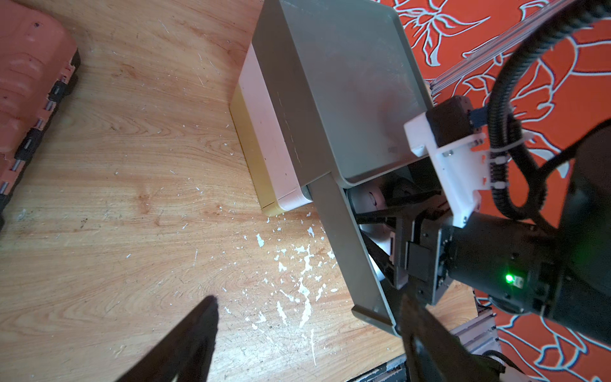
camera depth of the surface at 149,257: 276 mm
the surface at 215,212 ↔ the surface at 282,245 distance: 121 mm
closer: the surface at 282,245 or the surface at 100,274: the surface at 100,274
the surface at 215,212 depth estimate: 327 mm
